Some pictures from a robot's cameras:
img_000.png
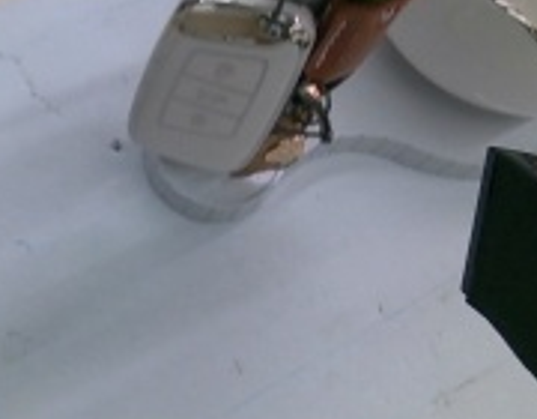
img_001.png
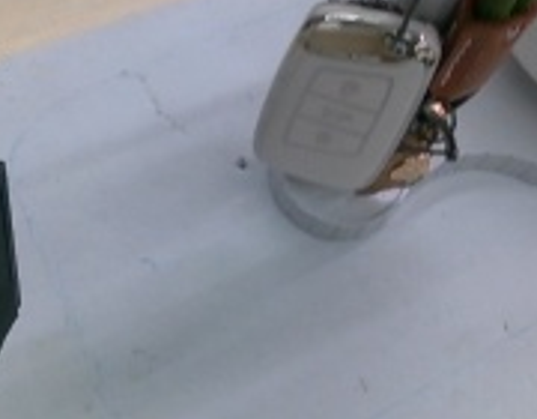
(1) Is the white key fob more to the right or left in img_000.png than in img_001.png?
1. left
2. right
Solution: 1.
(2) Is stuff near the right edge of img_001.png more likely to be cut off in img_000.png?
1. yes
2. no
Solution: 2.
